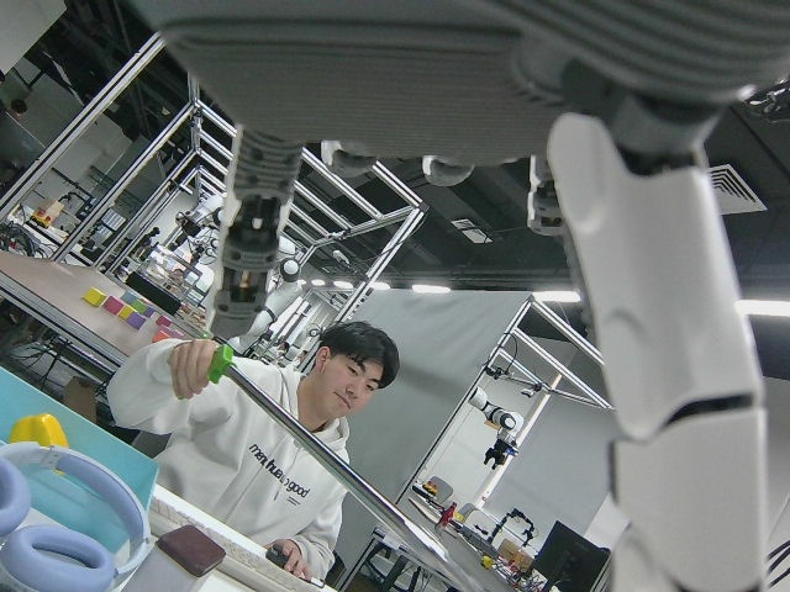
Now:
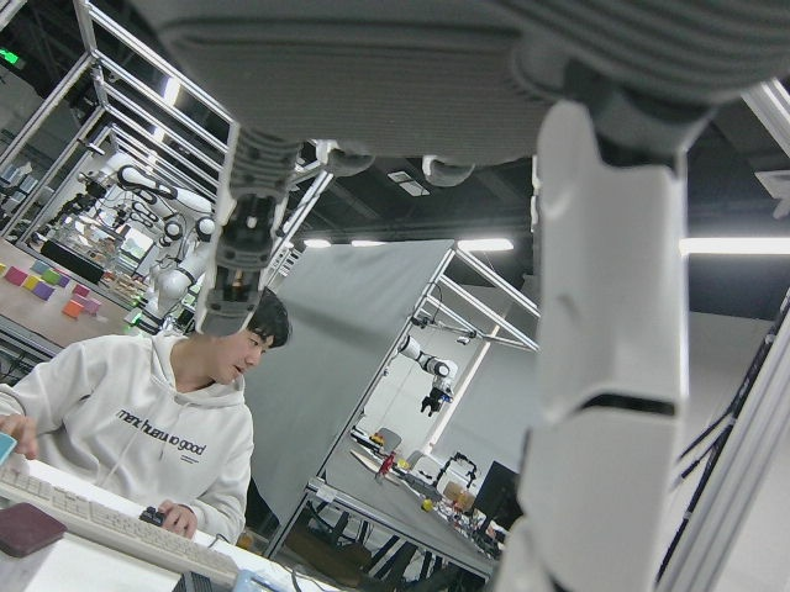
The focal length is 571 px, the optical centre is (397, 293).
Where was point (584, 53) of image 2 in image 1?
on the gripper
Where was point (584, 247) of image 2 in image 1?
moved
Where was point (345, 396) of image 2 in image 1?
[414, 442]
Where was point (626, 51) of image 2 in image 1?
on the gripper
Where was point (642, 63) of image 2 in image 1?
on the gripper
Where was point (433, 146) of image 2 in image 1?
on the gripper
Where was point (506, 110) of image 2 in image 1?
on the gripper
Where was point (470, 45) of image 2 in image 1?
on the gripper
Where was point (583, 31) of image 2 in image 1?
on the gripper
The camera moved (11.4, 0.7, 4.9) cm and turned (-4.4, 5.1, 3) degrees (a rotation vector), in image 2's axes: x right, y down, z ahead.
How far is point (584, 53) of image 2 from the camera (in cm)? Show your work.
Same point in image 1: it moves with the camera, so can't triangulate
Estimated depth ≈ 7.4 cm
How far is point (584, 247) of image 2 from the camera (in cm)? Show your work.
Same point in image 1: it moved, so can't triangulate
Estimated depth ≈ 8.3 cm
